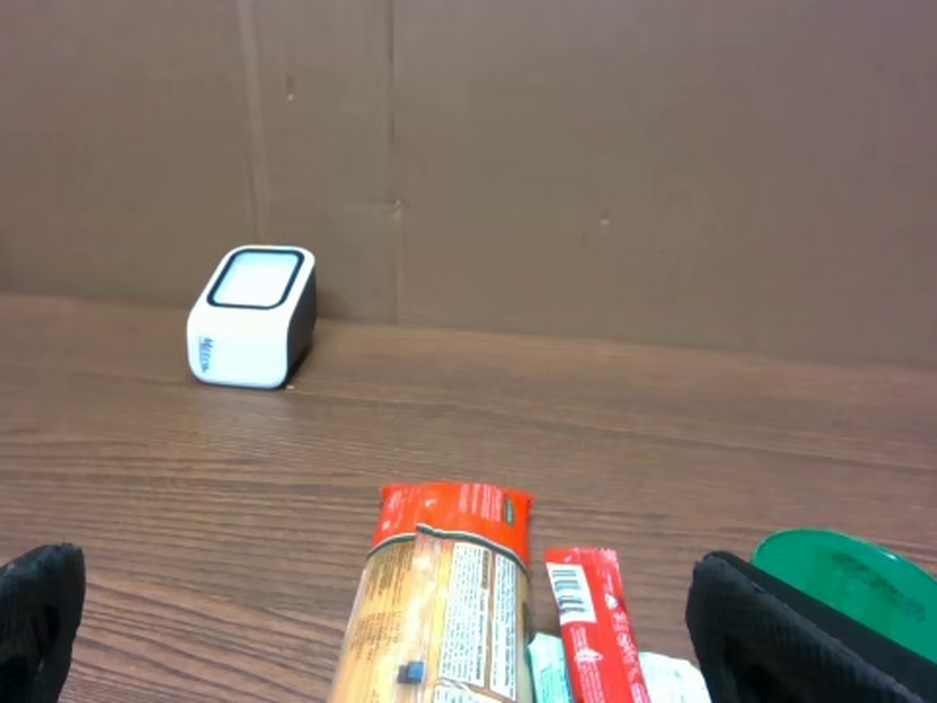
In which direction and by how much should the end effector translate sideways to align with the long pasta pack located at (436, 643)? Use centimeters. Format: JSON Use signs: + is right.

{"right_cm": 1.9}

